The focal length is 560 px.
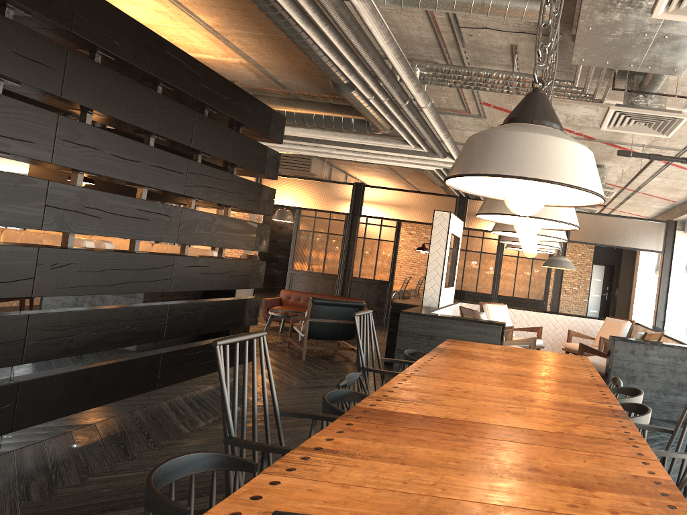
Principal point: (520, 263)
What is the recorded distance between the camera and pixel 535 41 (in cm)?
410

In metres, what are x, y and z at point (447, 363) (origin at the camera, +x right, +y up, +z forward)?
(-0.44, -0.61, 3.42)

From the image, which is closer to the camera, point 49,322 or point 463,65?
point 49,322

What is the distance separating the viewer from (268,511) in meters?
1.23

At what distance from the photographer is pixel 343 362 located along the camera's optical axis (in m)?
7.15

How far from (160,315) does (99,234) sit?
3.02 ft

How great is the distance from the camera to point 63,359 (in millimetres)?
3527

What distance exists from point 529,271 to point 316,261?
4.41 m

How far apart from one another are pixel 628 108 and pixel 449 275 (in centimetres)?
439

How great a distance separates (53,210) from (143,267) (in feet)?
2.88

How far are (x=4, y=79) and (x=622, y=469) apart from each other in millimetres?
3648

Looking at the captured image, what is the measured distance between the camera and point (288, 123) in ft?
20.5

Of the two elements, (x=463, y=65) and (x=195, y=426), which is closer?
(x=195, y=426)

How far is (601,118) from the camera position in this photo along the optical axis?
5782mm

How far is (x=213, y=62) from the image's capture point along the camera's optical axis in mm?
5511

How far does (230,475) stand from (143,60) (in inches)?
128

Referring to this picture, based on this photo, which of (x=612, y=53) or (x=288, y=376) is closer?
(x=612, y=53)

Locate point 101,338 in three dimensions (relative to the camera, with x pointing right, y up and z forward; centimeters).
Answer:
(-281, -50, 375)

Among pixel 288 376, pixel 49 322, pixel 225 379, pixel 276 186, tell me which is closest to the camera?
pixel 225 379

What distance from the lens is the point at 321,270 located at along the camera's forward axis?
11.6 m

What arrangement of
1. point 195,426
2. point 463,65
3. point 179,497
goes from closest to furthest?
point 179,497 < point 195,426 < point 463,65

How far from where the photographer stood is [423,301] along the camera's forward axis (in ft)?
24.3

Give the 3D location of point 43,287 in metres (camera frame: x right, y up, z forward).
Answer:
(-2.78, -0.14, 3.25)
